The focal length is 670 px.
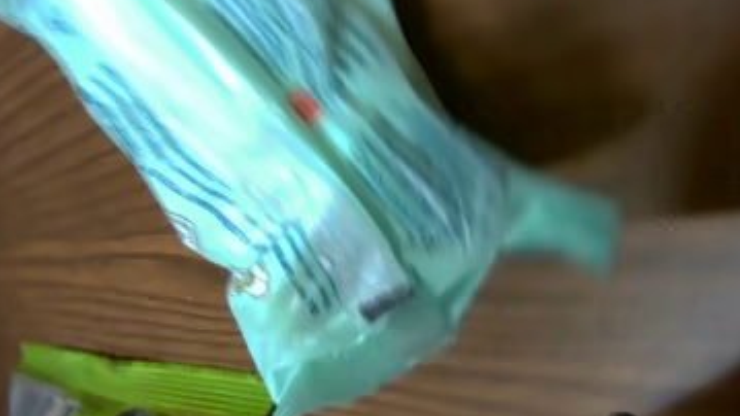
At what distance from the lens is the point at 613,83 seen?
0.11m

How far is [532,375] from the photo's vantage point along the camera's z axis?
0.474 feet

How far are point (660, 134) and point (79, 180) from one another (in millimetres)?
165

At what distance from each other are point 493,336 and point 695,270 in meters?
0.04

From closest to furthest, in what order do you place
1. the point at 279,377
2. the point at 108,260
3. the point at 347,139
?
the point at 347,139 < the point at 279,377 < the point at 108,260

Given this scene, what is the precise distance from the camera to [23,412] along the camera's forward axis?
251 millimetres

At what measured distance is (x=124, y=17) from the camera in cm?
10.2

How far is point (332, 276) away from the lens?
0.369 ft

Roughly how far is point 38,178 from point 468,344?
0.15m

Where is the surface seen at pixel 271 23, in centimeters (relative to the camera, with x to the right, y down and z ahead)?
(-1.5, -2.7, 9.9)

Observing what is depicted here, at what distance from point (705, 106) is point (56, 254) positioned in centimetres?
20.5

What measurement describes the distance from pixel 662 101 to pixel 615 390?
0.201ft

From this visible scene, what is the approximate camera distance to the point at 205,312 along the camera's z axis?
19.8 centimetres

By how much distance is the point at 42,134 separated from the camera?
20.2cm

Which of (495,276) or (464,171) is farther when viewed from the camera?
(495,276)

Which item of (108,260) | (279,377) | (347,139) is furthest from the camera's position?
(108,260)

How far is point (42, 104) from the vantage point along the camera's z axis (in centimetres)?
19.6

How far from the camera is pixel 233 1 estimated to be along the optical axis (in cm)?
9.9

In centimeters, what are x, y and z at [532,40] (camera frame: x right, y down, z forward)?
(2.8, -2.9, 11.4)

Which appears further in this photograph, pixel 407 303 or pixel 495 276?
pixel 495 276

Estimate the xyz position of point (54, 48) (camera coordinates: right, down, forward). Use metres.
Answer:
(-0.053, -0.027, 0.112)

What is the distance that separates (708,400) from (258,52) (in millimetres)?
103
